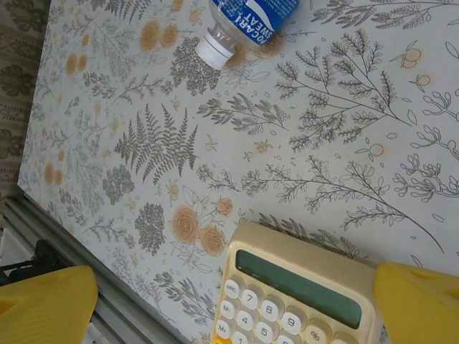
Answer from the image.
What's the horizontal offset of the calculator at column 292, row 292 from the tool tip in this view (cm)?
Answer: right by 4.6 cm
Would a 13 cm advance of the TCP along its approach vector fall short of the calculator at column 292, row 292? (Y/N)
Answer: N
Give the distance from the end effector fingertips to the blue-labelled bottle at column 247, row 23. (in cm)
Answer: around 19.5 cm
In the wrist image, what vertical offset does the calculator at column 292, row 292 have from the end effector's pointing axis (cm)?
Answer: down by 10.1 cm
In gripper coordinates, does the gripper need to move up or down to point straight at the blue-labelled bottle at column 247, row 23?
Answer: up
